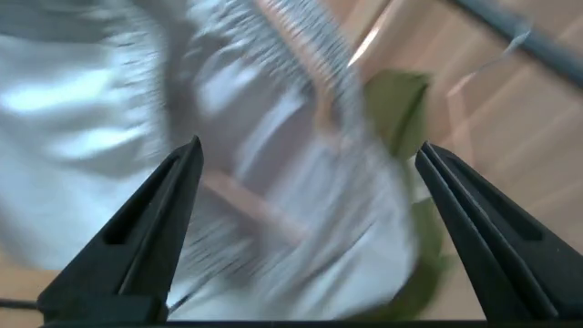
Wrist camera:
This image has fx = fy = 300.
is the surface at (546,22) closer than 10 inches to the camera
no
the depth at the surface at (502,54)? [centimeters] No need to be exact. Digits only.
45
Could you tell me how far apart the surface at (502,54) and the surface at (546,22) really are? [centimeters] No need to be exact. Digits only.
6
